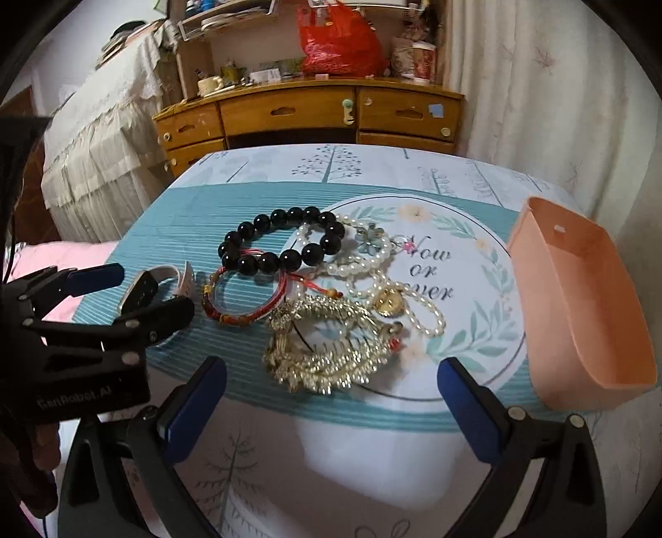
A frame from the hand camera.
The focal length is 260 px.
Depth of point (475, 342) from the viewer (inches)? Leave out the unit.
5.6

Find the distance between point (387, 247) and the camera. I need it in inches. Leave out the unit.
7.7

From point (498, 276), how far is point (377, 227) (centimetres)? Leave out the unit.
11.4

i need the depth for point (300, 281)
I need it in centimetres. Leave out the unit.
17.7

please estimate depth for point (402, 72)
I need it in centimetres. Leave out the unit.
77.7

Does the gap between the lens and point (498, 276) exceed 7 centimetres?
yes

